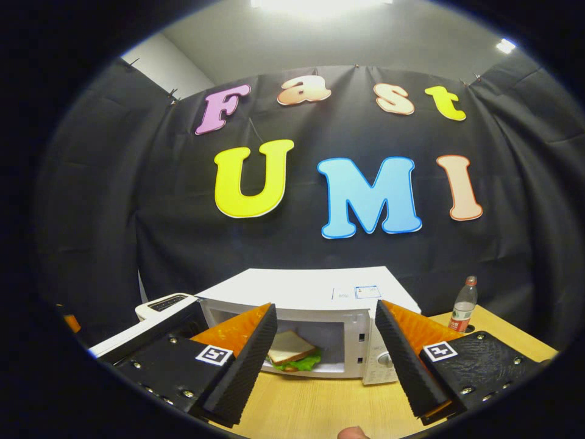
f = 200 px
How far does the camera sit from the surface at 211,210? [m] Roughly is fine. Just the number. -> 0.71
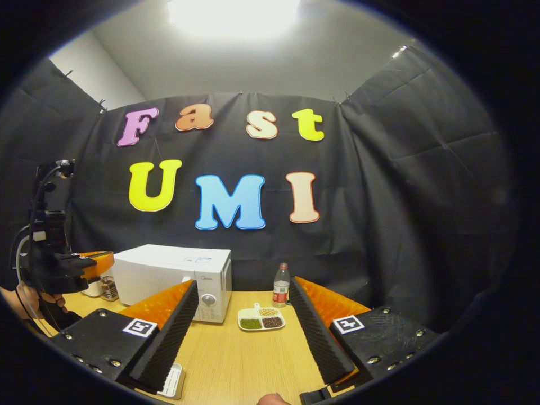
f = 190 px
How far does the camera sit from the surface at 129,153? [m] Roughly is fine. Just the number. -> 0.79
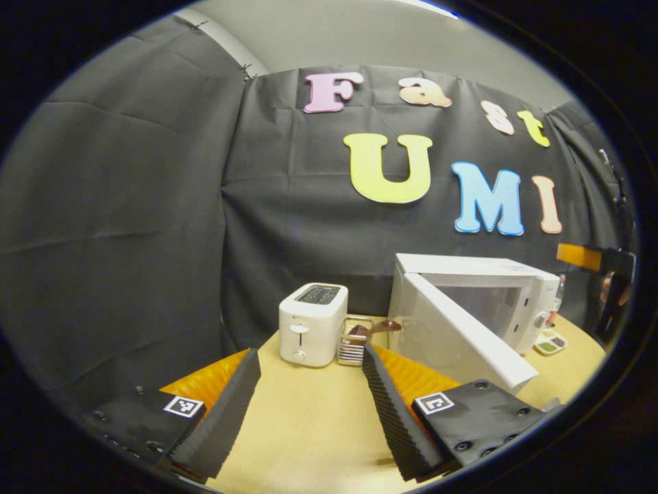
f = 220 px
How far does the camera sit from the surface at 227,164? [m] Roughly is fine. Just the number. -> 0.82
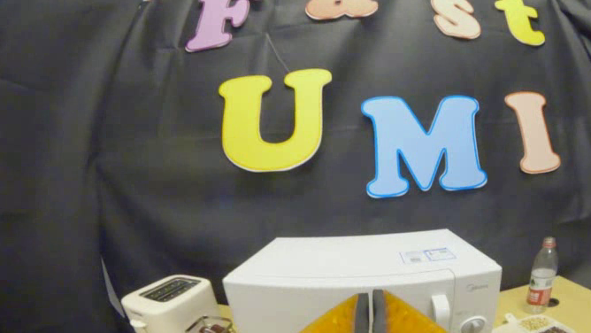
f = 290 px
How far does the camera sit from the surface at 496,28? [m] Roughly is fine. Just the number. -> 0.76
